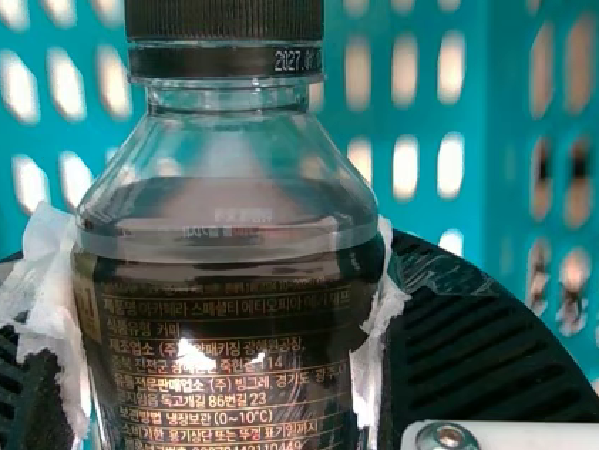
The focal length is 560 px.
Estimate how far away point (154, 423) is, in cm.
9.7
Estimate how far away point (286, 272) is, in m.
0.091
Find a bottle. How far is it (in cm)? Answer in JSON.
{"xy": [229, 254], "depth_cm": 9.0}
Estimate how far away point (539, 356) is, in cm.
9.0
